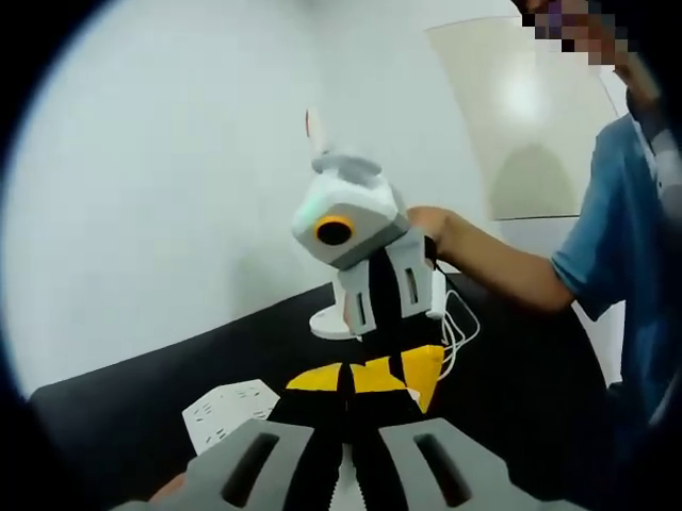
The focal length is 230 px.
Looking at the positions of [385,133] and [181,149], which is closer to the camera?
[181,149]

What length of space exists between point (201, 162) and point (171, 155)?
0.300ft

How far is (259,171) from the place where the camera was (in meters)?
0.591

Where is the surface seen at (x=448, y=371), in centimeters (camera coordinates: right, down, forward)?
(11.4, 12.2, 21.3)

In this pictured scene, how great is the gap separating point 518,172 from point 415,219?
51.5 centimetres

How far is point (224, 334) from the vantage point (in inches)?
16.69

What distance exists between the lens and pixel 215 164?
48.3cm

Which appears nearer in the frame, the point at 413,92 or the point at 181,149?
the point at 181,149

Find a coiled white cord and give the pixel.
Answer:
[458, 335]

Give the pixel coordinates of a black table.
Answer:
(128, 399)

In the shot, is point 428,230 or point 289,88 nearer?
point 428,230

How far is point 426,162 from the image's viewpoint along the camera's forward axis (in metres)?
0.619

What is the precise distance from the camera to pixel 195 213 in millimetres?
449

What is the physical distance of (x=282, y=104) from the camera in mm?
644

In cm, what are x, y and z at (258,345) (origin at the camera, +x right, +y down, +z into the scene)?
(-15.5, 14.8, 35.7)

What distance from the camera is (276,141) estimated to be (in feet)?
2.076

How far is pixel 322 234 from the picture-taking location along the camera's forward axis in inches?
6.17

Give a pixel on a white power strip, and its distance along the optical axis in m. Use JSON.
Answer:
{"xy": [229, 413], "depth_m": 0.144}

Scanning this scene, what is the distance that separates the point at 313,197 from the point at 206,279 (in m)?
0.458

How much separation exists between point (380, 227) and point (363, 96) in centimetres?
80.0
